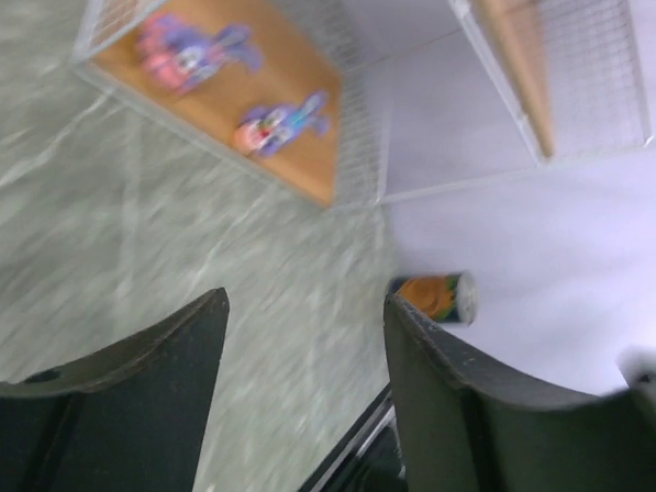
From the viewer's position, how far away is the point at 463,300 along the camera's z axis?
57.9 cm

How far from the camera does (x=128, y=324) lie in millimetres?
308

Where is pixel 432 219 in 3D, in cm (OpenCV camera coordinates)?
(16.4, -4.2, 67.8)

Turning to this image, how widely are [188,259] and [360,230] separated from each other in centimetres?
28.6

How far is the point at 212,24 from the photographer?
0.389 meters

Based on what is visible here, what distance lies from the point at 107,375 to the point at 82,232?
250 mm

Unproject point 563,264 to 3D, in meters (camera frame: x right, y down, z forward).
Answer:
(0.326, 0.025, 0.598)

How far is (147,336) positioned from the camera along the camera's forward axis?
0.324 feet

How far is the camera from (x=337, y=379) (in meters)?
0.511

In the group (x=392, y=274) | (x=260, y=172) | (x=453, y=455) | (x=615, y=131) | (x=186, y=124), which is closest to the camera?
(x=453, y=455)

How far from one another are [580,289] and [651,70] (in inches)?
11.00

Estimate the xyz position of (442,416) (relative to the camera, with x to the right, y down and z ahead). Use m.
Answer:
(0.020, 0.030, 0.075)

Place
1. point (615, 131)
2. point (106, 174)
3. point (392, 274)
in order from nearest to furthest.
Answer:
1. point (106, 174)
2. point (615, 131)
3. point (392, 274)

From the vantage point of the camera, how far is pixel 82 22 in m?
0.303

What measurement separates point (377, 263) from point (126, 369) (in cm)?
55.1

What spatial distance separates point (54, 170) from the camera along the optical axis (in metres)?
0.278

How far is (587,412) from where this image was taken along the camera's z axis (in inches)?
1.61

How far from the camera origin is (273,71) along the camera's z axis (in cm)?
45.3

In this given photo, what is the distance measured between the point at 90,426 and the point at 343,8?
0.668m

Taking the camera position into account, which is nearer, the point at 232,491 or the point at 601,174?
the point at 232,491

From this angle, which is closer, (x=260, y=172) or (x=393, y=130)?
(x=260, y=172)

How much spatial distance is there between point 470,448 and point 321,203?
44.8cm

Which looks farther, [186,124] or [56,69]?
[186,124]
